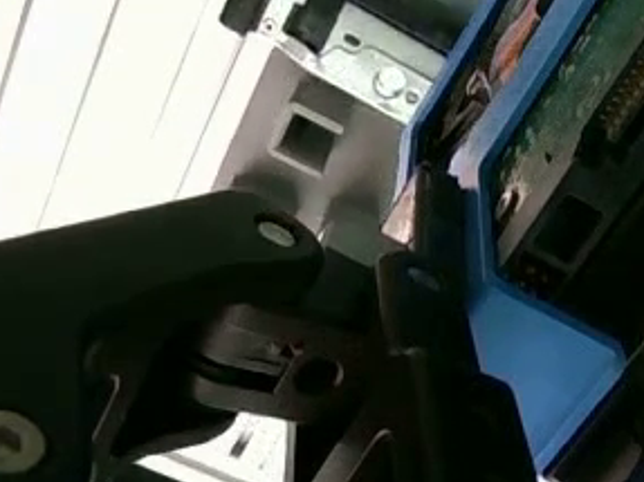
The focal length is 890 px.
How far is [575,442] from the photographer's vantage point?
0.421 feet

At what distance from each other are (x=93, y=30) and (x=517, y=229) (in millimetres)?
392

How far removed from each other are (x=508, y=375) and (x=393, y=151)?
35.8cm

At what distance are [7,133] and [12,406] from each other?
465 millimetres

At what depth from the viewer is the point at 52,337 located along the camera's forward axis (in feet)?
0.27

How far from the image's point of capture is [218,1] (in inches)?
18.28

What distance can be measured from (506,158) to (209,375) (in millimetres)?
72

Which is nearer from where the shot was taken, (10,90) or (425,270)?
(425,270)

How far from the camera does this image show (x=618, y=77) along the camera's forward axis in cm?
12.0

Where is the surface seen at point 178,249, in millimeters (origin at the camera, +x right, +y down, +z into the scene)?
(-15, 1, 100)

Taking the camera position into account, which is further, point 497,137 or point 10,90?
point 10,90

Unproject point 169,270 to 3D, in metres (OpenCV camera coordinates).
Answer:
(-0.016, 0.003, 0.097)

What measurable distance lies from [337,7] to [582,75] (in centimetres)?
16.9

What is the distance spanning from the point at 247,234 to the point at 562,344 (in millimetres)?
48

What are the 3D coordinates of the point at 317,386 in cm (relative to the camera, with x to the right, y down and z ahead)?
(0.0, 1.8, 11.1)

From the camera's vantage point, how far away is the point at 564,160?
12.5 cm

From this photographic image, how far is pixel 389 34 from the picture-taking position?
0.954ft

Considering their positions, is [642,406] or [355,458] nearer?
[355,458]

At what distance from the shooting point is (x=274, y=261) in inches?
4.13

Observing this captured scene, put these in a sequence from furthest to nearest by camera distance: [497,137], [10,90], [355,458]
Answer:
[10,90] > [497,137] > [355,458]

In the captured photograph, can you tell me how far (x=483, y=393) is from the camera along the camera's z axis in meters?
0.09

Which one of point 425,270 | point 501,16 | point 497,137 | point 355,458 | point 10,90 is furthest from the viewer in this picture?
point 10,90

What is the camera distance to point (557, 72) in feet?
0.49
